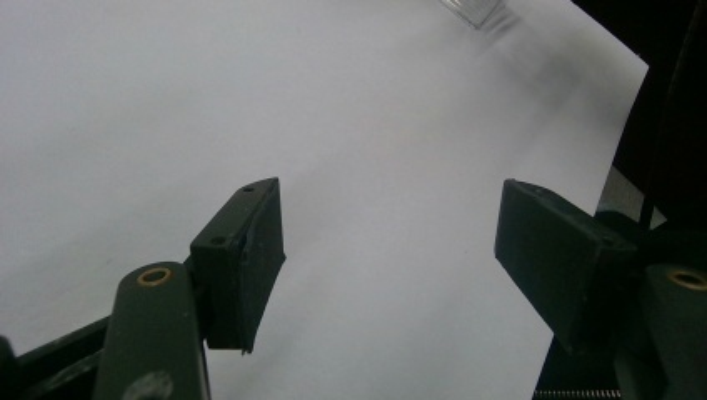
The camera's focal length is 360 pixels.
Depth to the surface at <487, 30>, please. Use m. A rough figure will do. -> roughly 0.35 metres
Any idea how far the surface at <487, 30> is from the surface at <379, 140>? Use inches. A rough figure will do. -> roughly 8 inches
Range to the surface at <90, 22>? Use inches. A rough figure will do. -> roughly 8 inches
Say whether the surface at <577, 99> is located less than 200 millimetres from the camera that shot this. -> no
